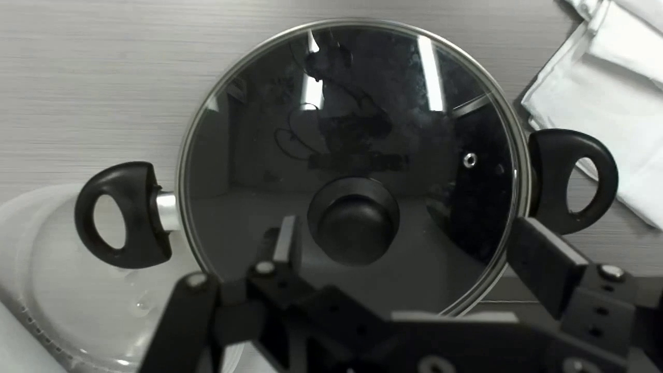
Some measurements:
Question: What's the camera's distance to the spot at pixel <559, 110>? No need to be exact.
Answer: 35 centimeters.

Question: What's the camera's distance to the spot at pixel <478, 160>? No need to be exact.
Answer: 24 centimeters.

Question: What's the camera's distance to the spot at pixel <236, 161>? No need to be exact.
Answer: 26 centimeters.

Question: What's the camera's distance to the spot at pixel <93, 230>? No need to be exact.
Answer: 28 centimeters.

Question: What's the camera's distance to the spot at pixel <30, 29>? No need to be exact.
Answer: 33 centimeters.

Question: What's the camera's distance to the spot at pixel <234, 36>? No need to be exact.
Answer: 34 centimeters.

